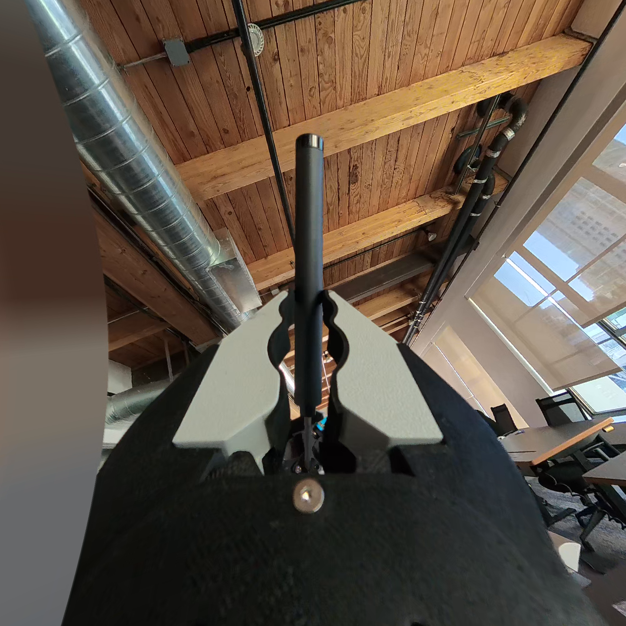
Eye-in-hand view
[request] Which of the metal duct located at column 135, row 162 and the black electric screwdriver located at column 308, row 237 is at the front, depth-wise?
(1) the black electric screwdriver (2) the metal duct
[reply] 1
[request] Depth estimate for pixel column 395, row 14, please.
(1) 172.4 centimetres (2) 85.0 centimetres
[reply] 1
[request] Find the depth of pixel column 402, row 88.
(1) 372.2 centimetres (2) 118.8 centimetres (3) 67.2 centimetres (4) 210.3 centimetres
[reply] 4
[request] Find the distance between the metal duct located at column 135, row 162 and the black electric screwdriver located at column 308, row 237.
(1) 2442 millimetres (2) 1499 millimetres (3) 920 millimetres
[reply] 2
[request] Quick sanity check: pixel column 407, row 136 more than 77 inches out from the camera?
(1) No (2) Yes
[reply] 2
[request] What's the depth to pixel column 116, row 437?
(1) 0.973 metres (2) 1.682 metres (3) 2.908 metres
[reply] 3
